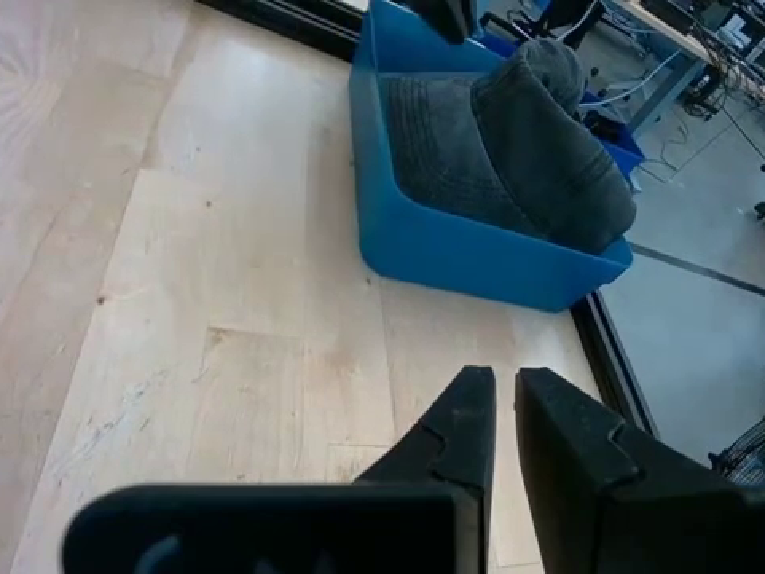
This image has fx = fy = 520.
Would the blue bin at x=431, y=247 be to the right of the fingers in this picture? Write 1 for yes and 0 for no. -> 0
Would the fingertips go beyond being level with the grey hat at x=502, y=161 if the gripper moved 60 cm the way it points? Write 1 for yes and 0 for no. -> 1
Hey, the place where the blue bin at x=431, y=247 is: how would the grey hat at x=502, y=161 have to move to get there, in the camera's left/right, up/down and forward/back? (Unit: cm) -> 4.9 cm left; 6.6 cm down; 5.0 cm back.
